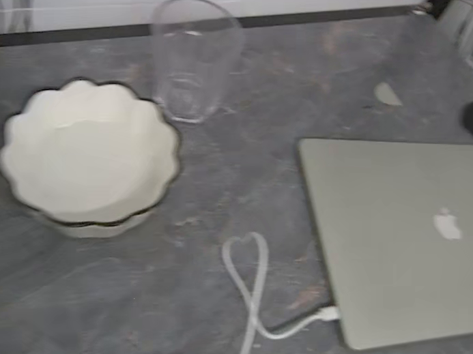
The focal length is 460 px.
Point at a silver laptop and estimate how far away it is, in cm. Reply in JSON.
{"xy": [445, 260], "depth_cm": 47.5}
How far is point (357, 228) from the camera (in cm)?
46.1
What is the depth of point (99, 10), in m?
0.529
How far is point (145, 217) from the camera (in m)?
0.409
